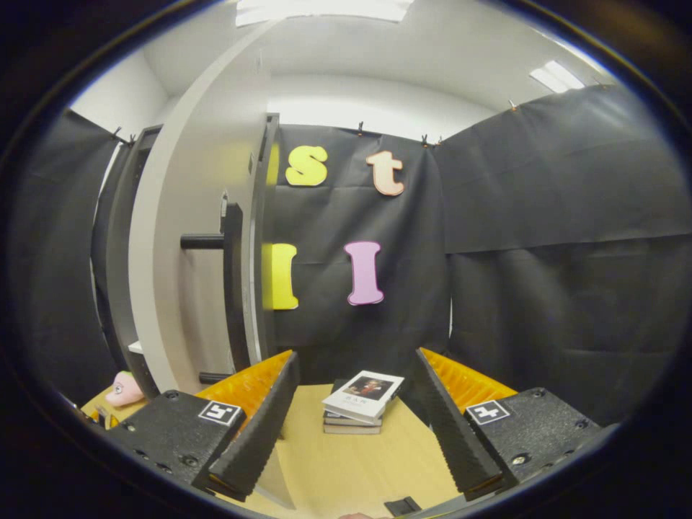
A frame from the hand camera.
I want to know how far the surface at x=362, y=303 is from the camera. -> 0.813 meters.
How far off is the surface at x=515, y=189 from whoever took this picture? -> 0.564 meters.
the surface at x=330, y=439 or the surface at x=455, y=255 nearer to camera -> The surface at x=330, y=439.
